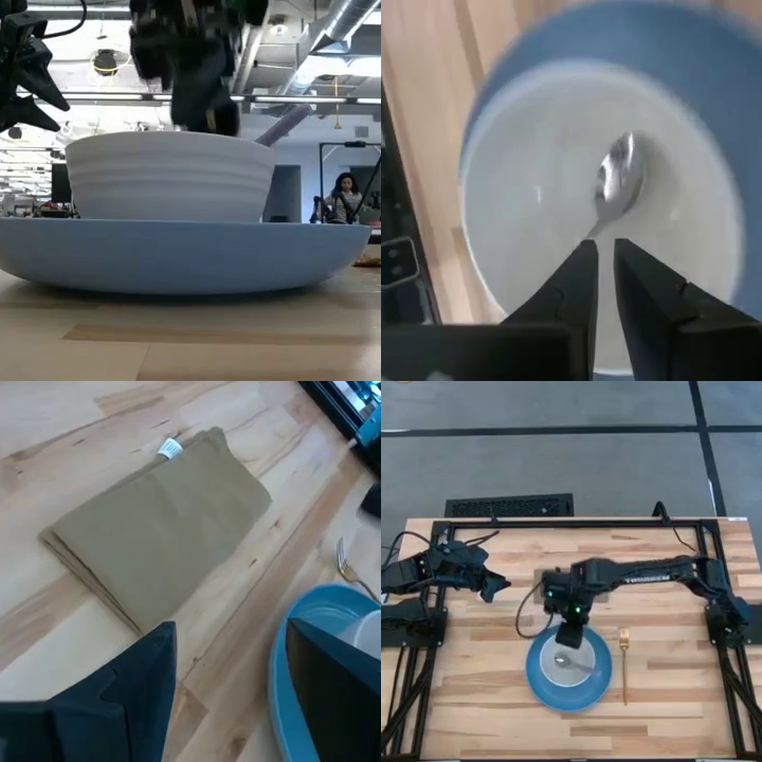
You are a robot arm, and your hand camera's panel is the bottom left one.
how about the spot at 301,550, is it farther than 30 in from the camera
no
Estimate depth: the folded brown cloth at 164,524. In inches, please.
It's roughly 12.3 in from the lens.
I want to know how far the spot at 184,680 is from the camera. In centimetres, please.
Approximately 27.7 cm.
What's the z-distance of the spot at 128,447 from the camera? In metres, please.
The spot at 128,447 sits about 0.346 m away.
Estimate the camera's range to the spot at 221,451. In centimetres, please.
Looks like 38.6 cm.
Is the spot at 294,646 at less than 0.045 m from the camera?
no
